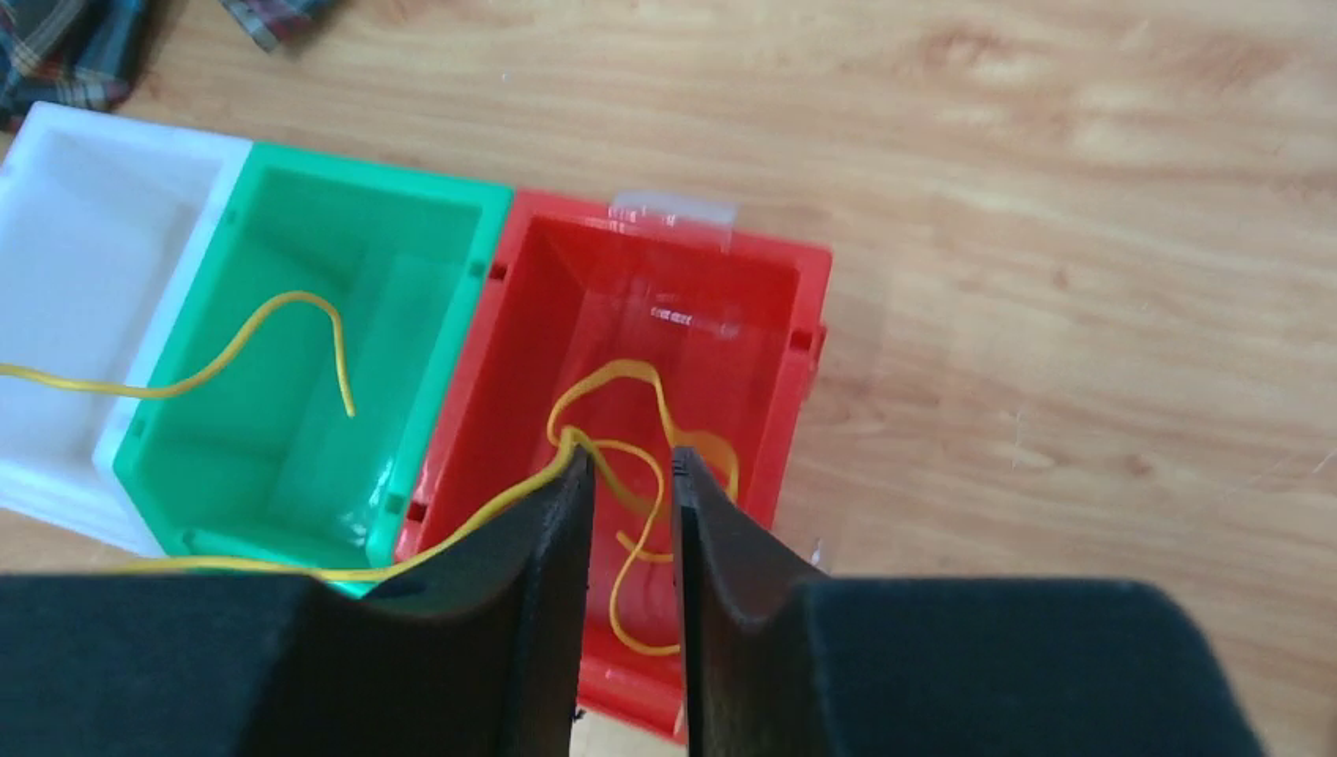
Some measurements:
**If the photo were rotated a quarter turn counterclockwise, would the white plastic bin at x=114, y=182 end up nearer the top or bottom?**
bottom

**For the part of the white plastic bin at x=114, y=182 to be deleted by the crop, which half of the frame should be trimmed off, left or right?**
left

